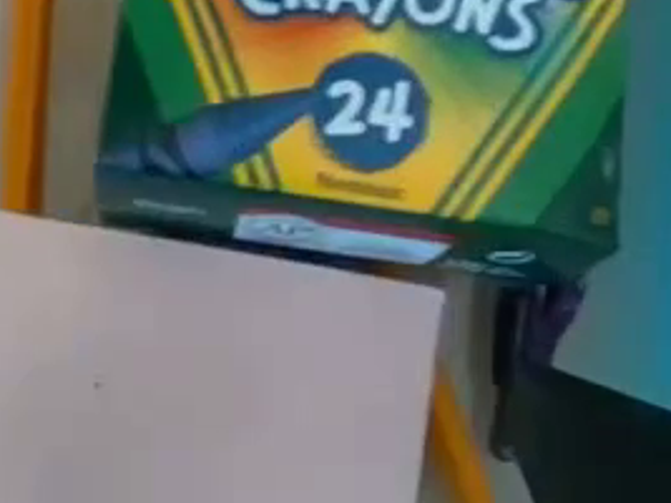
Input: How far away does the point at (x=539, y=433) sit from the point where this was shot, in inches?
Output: 4.3 inches.
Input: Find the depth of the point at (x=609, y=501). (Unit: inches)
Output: 3.8 inches.
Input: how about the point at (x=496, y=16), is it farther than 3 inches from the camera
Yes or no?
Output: Yes.
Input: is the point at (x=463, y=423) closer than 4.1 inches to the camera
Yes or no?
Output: No.
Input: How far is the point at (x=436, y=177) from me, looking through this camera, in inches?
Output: 4.4 inches.
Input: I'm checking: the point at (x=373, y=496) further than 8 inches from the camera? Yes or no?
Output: No.
